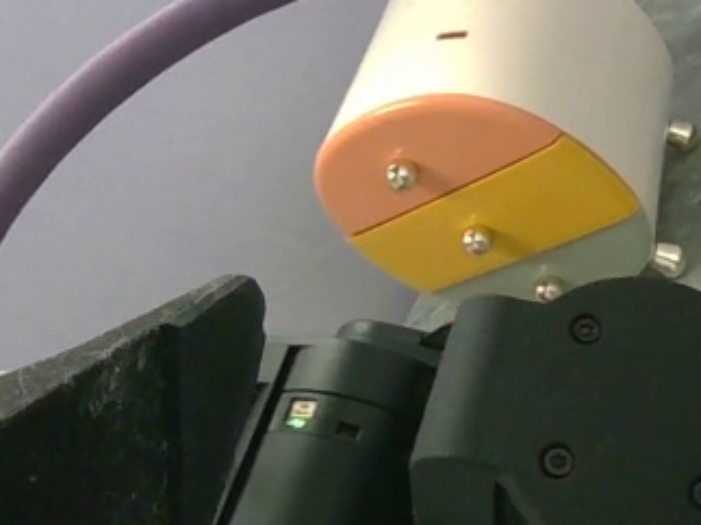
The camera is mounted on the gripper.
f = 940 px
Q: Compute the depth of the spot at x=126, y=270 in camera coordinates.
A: Estimated at 86.0 cm.
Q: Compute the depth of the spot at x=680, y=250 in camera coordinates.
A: Estimated at 66.7 cm.
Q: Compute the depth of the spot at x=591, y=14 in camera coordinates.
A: Estimated at 63.7 cm.
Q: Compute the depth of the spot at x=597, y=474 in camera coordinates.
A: Estimated at 16.7 cm.
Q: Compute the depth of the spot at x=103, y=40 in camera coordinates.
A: Estimated at 83.6 cm.
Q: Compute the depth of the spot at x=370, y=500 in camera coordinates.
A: Estimated at 23.8 cm.
